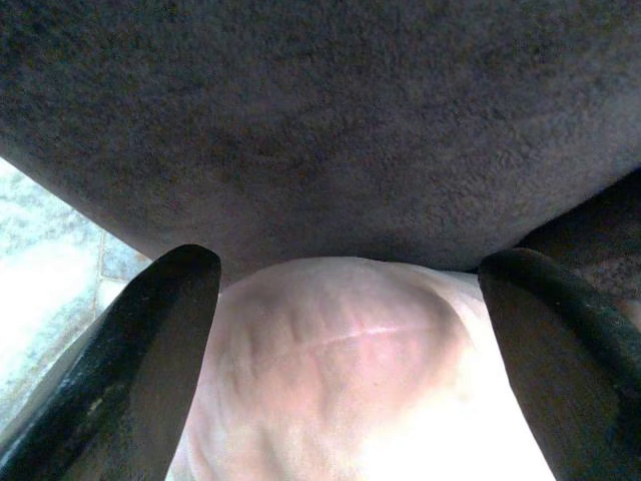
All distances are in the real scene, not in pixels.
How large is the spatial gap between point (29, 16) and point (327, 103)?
5.8 cm

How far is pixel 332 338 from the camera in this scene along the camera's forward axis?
0.096 meters

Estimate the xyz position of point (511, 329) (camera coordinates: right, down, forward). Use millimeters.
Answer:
(41, 19, 87)

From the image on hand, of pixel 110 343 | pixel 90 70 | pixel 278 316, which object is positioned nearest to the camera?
pixel 110 343

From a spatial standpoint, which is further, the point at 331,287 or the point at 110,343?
the point at 331,287

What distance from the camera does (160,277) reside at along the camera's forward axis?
0.257ft

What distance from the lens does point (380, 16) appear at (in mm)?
73

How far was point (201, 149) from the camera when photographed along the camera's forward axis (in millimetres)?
107

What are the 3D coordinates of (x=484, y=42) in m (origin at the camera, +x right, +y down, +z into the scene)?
(0.031, -0.038, 0.077)

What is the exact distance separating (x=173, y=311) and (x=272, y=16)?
56 millimetres

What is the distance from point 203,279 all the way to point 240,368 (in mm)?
24

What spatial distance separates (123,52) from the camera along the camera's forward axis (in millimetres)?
79

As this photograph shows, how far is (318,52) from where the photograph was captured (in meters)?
0.079

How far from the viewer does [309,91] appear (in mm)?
88

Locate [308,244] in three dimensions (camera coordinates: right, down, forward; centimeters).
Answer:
(-0.6, 0.2, 17.1)

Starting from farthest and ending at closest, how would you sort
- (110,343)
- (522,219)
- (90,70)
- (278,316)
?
(522,219)
(278,316)
(90,70)
(110,343)

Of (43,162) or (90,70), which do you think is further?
(43,162)

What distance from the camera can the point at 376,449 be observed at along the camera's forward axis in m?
0.089

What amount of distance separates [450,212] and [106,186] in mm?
115

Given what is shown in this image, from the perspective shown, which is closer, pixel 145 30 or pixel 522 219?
pixel 145 30

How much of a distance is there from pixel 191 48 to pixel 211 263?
0.046 m

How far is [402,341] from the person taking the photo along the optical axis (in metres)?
0.099

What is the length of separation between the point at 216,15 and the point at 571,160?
0.333ft
